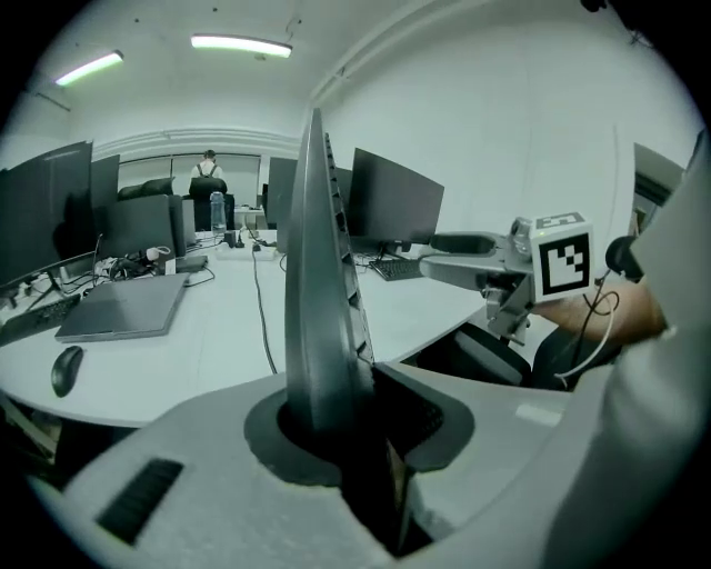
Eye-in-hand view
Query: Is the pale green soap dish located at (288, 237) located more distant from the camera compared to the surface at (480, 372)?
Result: not found
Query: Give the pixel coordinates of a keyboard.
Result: (398, 269)
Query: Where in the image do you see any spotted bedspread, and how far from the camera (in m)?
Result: spotted bedspread not visible
